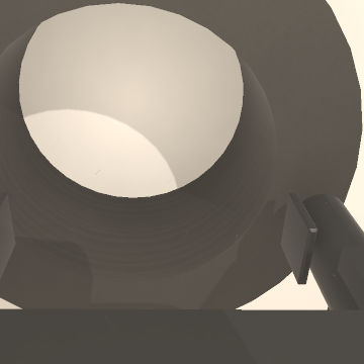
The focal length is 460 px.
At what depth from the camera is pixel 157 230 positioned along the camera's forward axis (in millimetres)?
153

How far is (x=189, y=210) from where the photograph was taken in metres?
0.156

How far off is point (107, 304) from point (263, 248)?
4.9 cm

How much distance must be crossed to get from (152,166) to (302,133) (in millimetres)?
69

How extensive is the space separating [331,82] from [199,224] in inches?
2.38

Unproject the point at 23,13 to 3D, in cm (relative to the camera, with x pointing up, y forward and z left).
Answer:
(3.6, 9.5, 3.3)

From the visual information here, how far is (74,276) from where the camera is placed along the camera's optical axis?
0.130m

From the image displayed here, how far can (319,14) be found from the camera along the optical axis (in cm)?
9.9

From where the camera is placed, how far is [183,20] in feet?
0.472

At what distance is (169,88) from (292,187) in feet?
0.189

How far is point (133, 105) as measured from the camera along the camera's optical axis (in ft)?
0.512

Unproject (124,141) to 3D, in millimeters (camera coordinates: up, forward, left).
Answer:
(15, 162, 20)

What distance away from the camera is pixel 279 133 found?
0.112 meters

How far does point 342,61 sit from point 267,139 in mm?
27

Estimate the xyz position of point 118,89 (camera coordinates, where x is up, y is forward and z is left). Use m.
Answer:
(0.031, 0.153, 0.021)

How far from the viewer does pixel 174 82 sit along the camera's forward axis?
0.153 metres

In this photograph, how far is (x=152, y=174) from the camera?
169 mm
